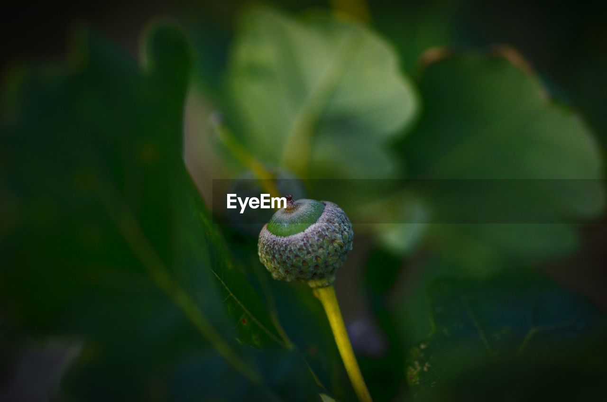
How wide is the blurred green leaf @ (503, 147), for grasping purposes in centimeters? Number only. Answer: 4.6
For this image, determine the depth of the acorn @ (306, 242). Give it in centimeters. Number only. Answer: 11.3
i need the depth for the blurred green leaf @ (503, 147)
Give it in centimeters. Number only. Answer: 16.5
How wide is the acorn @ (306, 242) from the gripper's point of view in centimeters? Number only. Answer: 1.3
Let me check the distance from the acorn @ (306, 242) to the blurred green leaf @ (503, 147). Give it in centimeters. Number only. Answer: 6.8
